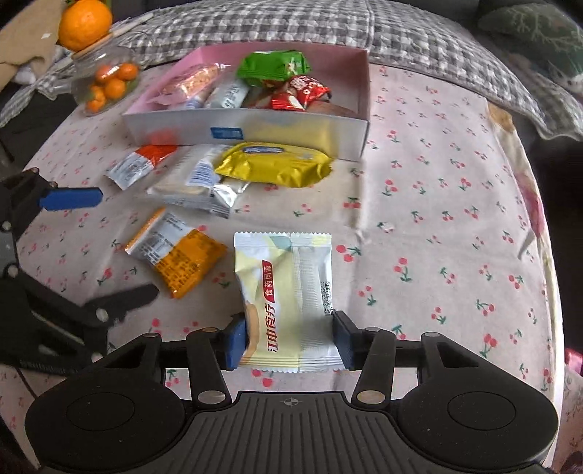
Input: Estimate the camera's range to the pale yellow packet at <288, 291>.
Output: around 13.8cm
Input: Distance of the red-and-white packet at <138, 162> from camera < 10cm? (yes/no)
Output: no
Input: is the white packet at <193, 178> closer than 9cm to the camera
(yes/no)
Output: no
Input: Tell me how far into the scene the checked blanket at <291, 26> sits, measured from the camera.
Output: around 30.9cm
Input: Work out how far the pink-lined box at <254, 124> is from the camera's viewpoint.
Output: around 21.3cm
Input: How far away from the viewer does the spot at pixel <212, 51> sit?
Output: around 31.0cm
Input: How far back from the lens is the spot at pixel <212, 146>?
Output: around 21.3cm
